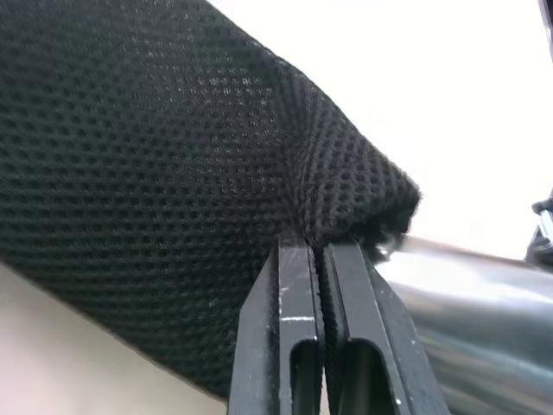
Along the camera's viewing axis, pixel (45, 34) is 9.8 centimeters out.
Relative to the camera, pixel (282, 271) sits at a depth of 7.0 centimeters.
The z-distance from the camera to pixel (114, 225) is 9.5 centimeters.
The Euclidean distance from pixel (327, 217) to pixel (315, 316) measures 2.5 centimeters.
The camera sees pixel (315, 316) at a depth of 6.2 centimeters.
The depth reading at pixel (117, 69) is 10.2 centimeters.
